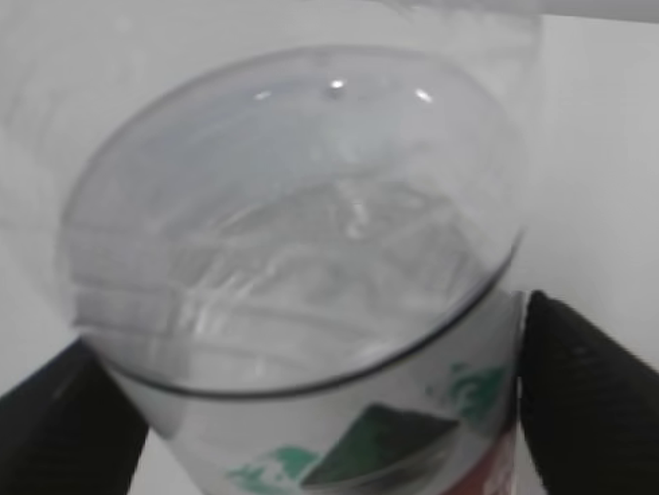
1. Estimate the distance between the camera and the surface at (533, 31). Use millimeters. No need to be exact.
around 325 millimetres
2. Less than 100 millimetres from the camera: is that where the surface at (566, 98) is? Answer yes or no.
no
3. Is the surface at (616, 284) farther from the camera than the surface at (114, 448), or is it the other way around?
the surface at (616, 284)
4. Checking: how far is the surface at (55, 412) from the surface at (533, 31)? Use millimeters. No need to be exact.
around 305 millimetres
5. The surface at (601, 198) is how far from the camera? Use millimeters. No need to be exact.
around 246 millimetres
